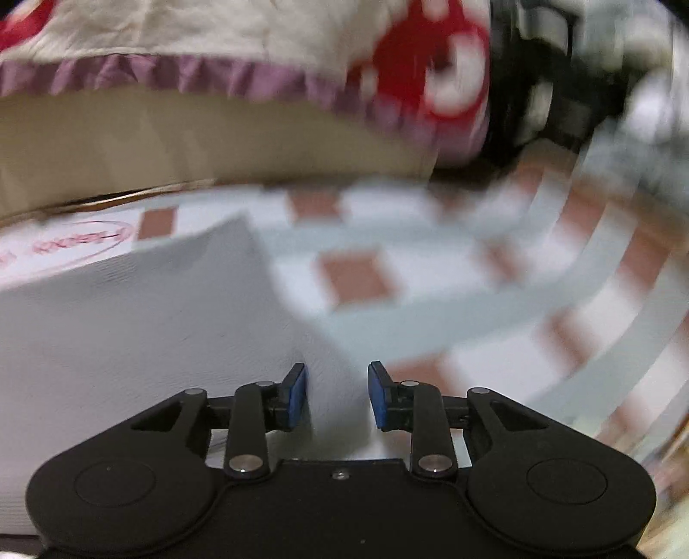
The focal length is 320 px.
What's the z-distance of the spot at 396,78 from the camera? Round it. roughly 14 in
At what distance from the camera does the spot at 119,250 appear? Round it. roughly 11 in
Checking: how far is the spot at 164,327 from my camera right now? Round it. roughly 8 in
